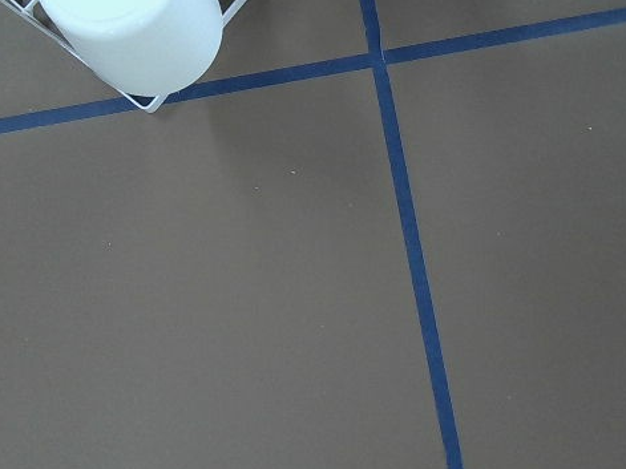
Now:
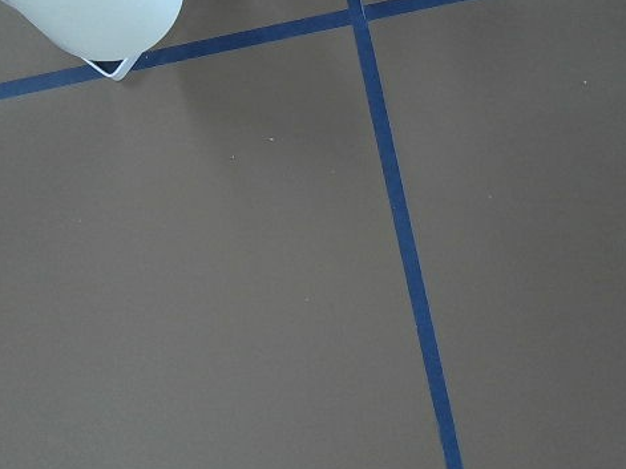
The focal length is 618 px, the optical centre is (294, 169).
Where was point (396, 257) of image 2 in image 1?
[409, 288]
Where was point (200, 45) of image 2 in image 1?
[229, 82]
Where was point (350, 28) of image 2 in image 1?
[370, 71]
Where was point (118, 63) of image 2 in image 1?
[153, 97]
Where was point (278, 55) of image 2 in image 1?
[302, 93]
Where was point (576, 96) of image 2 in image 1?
[581, 141]
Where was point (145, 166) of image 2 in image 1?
[173, 194]
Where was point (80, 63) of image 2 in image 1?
[115, 95]
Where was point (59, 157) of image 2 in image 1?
[91, 183]
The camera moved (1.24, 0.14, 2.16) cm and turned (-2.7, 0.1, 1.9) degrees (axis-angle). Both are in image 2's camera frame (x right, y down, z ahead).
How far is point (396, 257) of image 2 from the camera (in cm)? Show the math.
In image 1: (409, 288)
Lens distortion: small
Corrected for the turn = (409, 288) rotated by (2.7, -0.1, -1.9) degrees = (410, 254)
Disparity in x = 410 − 396 = 14 px
Pixels from centre = 410 − 294 = 116 px
Depth = (focal length × move right − pixels from centre × move ahead) / disparity = (618 × 1.24 − 116 × 2.16) / 14 = (766.32 − 250.56) / 14 = 515.76 / 14 = 36.8 cm
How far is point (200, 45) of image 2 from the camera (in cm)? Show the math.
In image 1: (229, 82)
Lens distortion: small
Corrected for the turn = (229, 82) rotated by (2.7, -0.1, -1.9) degrees = (224, 54)
Disparity in x = 224 − 200 = 24 px
Pixels from centre = 224 − 294 = -70 px
Depth = (focal length × move right − pixels from centre × move ahead) / disparity = (618 × 1.24 − (-70) × 2.16) / 24 = (766.32 − (-151.2)) / 24 = 917.52 / 24 = 38.2 cm
